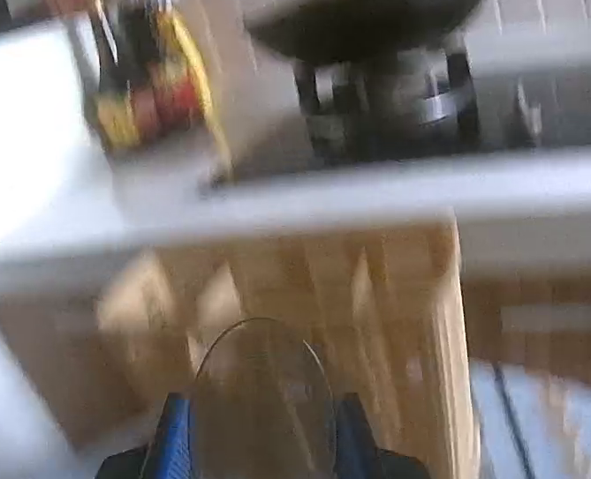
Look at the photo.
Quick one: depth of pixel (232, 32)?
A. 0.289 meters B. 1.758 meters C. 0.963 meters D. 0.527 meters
C.
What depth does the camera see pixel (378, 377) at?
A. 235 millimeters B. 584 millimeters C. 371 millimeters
A.
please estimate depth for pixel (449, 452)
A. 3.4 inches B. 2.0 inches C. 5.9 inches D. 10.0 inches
D.
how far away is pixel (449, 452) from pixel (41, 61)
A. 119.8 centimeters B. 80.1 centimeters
B.
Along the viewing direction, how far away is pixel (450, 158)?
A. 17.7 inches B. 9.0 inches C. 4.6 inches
A.
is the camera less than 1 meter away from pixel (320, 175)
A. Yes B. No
A.
